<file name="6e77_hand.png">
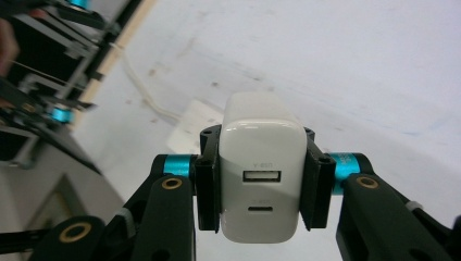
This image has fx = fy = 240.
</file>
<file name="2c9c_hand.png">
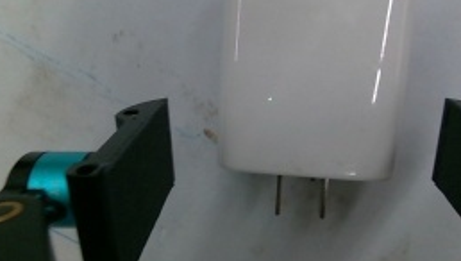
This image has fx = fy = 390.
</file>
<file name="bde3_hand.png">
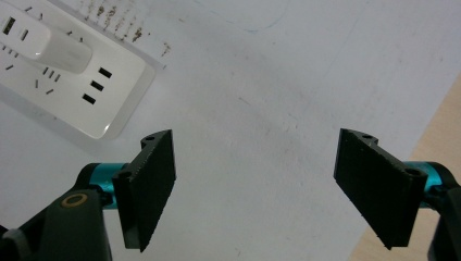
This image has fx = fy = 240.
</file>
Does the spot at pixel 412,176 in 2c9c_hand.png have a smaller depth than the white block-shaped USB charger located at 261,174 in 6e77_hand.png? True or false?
False.
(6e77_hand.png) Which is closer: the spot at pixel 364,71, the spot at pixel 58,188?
The spot at pixel 364,71.
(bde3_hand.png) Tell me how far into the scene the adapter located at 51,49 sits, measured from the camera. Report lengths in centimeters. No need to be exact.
18 centimeters.
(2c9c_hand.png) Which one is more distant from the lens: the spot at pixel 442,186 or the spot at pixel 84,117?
The spot at pixel 84,117.
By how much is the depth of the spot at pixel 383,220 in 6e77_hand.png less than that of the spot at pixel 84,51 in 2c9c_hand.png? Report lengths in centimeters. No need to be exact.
7 centimeters.
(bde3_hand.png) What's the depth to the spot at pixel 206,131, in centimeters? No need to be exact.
24 centimeters.
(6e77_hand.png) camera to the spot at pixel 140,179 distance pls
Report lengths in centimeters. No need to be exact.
41 centimeters.
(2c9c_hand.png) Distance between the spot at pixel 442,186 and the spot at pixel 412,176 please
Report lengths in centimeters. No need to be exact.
3 centimeters.
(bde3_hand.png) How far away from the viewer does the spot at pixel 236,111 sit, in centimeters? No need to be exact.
24 centimeters.
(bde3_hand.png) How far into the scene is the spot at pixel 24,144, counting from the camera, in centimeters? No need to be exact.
24 centimeters.
